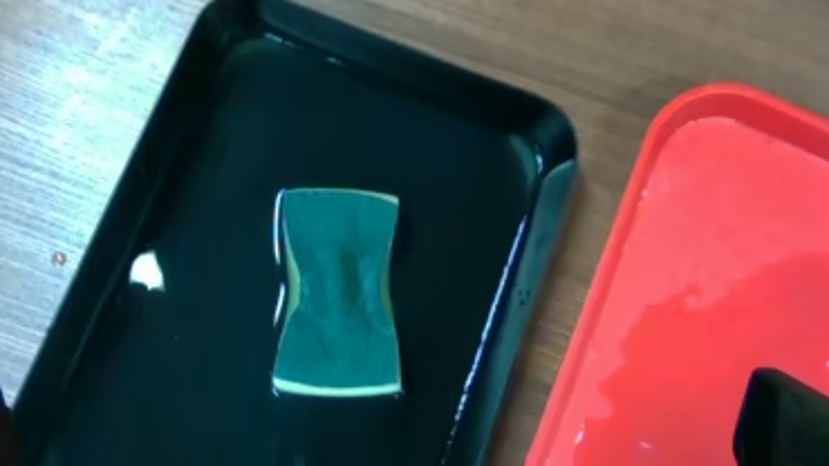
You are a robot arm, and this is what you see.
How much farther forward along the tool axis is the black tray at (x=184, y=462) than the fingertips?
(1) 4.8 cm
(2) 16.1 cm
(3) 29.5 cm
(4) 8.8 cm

2

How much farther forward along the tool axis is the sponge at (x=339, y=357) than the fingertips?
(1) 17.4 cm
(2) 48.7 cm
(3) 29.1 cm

1

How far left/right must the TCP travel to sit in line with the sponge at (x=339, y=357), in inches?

0.6 in to the left

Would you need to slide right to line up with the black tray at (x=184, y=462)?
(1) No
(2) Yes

1

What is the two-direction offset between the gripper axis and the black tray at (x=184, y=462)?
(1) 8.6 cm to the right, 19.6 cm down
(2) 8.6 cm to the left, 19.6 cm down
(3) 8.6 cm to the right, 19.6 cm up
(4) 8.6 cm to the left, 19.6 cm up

2

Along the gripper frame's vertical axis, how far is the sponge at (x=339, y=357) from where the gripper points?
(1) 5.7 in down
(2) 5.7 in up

1

